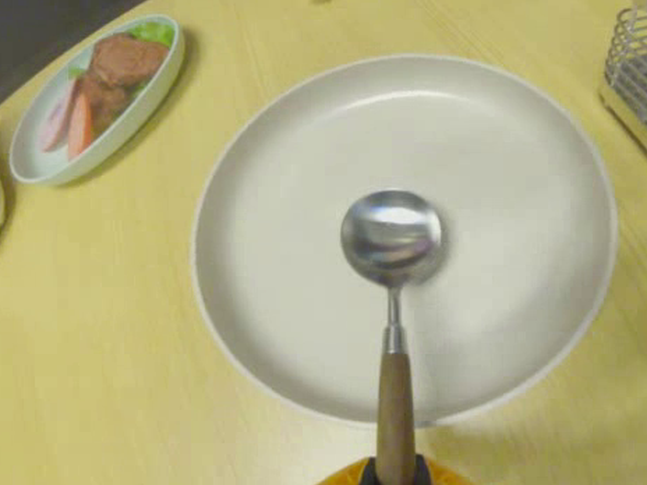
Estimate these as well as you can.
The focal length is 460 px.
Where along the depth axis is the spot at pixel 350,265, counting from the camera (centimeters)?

20.3 centimeters.

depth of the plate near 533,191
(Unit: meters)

0.198 meters.

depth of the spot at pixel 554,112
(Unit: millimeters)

188 millimeters.

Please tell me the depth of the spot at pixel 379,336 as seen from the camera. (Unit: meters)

0.193 meters.

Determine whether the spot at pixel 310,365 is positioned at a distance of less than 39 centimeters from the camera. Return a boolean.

True

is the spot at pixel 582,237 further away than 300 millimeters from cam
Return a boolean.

False

